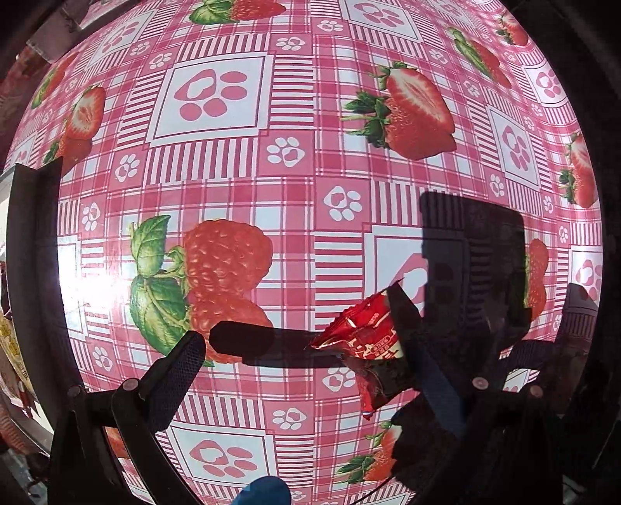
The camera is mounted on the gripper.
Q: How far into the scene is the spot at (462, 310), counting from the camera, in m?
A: Approximately 0.127 meters.
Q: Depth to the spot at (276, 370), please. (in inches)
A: Roughly 4.7 inches from the viewpoint.
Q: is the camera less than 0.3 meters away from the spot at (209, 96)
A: Yes
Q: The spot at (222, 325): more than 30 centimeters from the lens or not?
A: No
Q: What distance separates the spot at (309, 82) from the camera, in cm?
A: I'd estimate 11.3 centimeters.
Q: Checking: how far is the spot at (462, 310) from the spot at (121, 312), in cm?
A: Looks like 21.1 centimeters.
